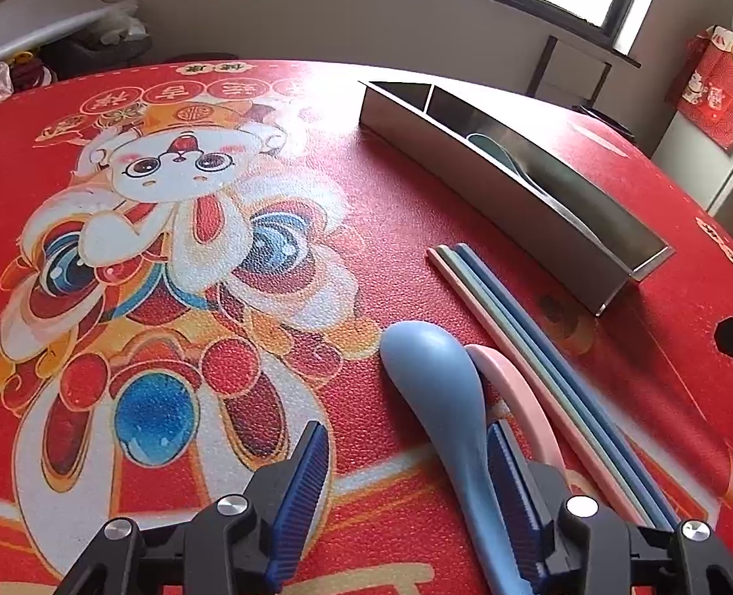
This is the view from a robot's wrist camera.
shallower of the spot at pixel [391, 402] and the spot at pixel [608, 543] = the spot at pixel [608, 543]
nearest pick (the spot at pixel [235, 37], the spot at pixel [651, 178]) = the spot at pixel [651, 178]
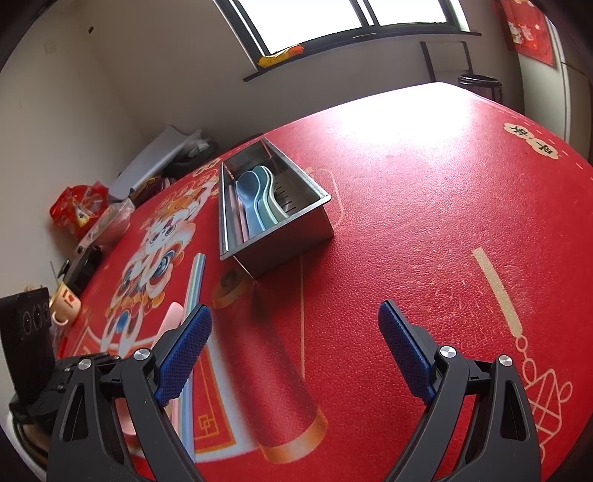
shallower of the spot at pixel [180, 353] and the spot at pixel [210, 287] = the spot at pixel [180, 353]
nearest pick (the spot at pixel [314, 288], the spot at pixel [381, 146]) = the spot at pixel [314, 288]
